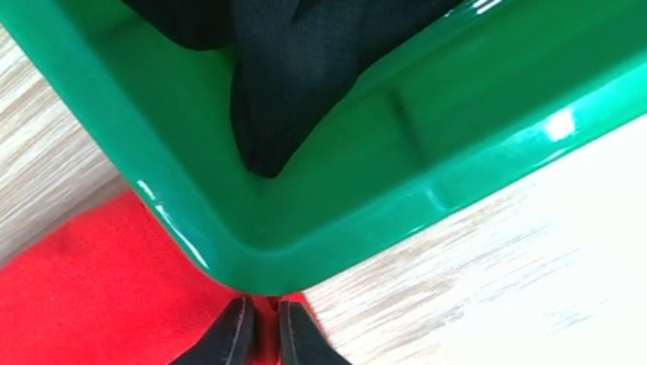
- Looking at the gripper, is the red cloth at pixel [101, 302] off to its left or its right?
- Left, as far as I can tell.
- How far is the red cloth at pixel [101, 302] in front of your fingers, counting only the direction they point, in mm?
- About 28 mm.
